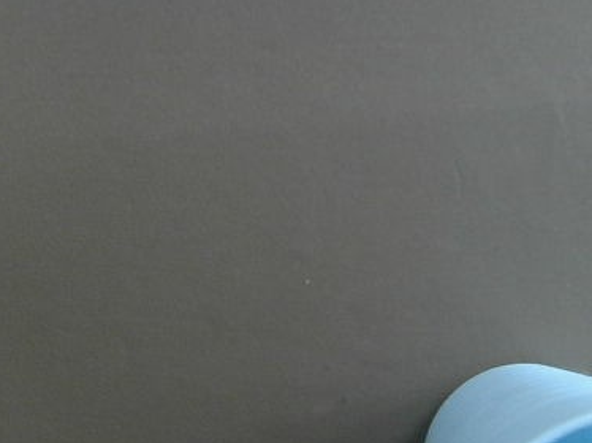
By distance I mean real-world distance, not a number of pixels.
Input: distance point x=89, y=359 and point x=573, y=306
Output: around 5.5 inches
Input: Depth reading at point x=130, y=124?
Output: around 8.5 inches
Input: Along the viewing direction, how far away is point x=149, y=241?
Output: around 8.5 inches
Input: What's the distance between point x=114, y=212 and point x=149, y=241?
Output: around 0.5 inches
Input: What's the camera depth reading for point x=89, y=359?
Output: around 8.5 inches
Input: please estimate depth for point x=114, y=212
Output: around 8.5 inches
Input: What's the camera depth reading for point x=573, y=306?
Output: around 8.4 inches
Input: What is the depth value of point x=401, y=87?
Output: around 8.4 inches
